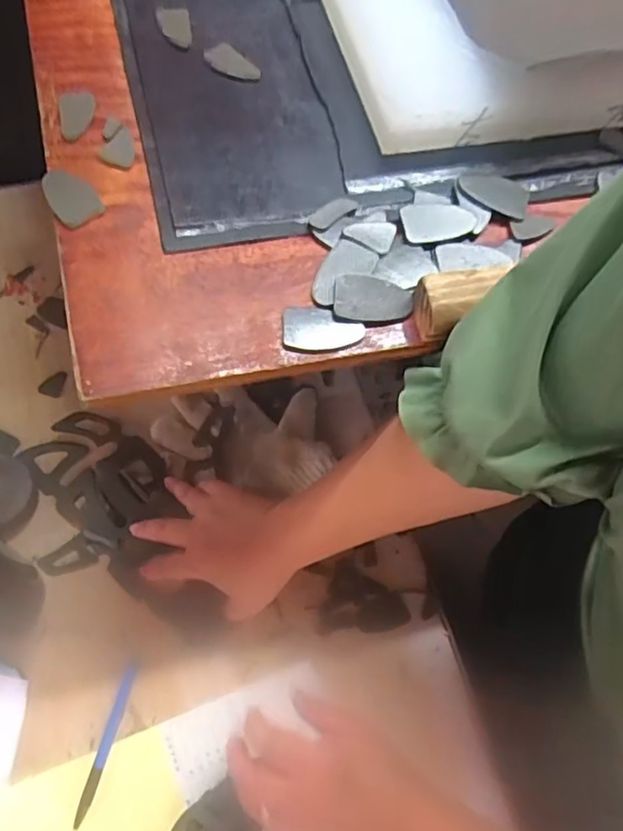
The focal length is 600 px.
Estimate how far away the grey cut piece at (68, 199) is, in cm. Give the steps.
Endpoints: (53, 169), (84, 225)
True size: about 4.0 cm
Size in the image = sqrt((84 - 53)^2 + (225 - 169)^2) = 64 px
Distance = focal length * true size / size in the image = 600 * 4.0 / 64 = 37.5 cm
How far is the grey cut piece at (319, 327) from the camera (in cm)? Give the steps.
Endpoints: (281, 330), (366, 330)
True size: about 4.9 cm
Size in the image = 366 - 281 = 85 px
Distance = focal length * true size / size in the image = 600 * 4.9 / 85 = 34.6 cm
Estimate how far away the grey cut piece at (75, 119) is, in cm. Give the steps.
Endpoints: (75, 91), (75, 141)
True size: about 3.3 cm
Size in the image = 141 - 91 = 50 px
Distance = focal length * true size / size in the image = 600 * 3.3 / 50 = 39.6 cm
